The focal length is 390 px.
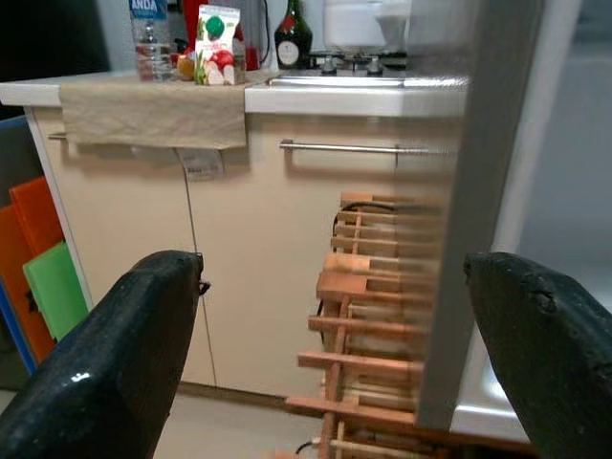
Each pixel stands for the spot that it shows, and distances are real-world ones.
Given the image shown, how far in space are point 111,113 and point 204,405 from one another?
2.350ft

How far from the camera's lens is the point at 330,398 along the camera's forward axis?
0.282 metres

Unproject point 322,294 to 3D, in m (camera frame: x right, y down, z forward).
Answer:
(0.019, 0.071, 0.398)

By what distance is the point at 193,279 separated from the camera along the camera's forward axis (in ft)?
0.309

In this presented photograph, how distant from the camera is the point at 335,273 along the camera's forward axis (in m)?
0.419

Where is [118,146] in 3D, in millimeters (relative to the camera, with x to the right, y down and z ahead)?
(-335, -141, 699)

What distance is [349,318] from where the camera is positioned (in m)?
0.355

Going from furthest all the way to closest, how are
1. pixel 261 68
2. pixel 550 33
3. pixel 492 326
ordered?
pixel 261 68, pixel 550 33, pixel 492 326

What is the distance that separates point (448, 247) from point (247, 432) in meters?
0.867

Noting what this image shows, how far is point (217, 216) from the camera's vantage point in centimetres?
71.8

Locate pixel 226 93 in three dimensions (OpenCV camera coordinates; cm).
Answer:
(-12.0, -20.3, 59.9)

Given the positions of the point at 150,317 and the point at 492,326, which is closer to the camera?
the point at 150,317

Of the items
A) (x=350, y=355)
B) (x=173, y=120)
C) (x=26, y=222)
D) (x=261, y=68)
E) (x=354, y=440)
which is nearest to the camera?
(x=354, y=440)

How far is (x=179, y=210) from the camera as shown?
73.2 cm

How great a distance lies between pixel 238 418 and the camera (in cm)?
93.0

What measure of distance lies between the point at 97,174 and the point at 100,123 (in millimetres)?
119

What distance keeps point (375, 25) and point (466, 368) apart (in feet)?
2.512

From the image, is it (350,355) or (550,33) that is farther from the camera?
(350,355)

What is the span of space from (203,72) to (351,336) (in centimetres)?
48.1

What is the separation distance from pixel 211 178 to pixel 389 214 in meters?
0.319

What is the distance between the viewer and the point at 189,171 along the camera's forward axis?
2.267 feet

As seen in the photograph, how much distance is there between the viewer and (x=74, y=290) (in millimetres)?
875

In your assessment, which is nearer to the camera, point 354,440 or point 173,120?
point 354,440
